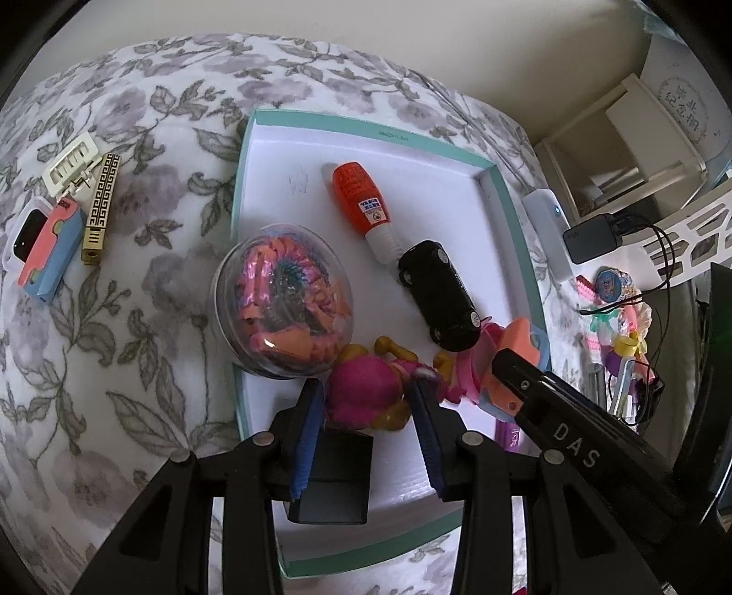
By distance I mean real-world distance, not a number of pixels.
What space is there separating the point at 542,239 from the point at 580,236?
0.172 feet

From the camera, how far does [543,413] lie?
84 millimetres

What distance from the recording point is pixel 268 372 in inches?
4.34

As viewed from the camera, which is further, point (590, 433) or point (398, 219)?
point (398, 219)

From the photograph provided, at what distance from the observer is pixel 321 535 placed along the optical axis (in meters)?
0.135

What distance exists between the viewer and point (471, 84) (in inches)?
12.43

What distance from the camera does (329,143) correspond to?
193mm

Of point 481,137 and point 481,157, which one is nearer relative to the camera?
point 481,157

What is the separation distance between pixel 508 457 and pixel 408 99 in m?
0.348

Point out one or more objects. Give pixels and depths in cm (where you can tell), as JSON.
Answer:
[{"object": "cream clip", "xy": [71, 164]}, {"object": "gold bar", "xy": [101, 211]}, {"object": "orange glue bottle", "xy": [361, 201], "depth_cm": 17.1}, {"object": "black toy car", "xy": [439, 297], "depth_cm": 17.1}, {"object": "black box", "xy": [328, 477], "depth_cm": 12.0}, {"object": "teal-rimmed white tray", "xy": [366, 130], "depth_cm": 18.8}]

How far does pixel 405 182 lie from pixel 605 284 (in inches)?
15.11

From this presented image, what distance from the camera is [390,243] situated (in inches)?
6.91

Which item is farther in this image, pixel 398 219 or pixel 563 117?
pixel 563 117

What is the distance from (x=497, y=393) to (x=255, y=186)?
20.6 centimetres

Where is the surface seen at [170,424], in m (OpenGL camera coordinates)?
(-0.109, -0.061, -0.122)

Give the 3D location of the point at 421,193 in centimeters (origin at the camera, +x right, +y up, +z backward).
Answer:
(4.7, 10.2, -21.8)

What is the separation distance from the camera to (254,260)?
109 millimetres

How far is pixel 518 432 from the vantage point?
193 millimetres
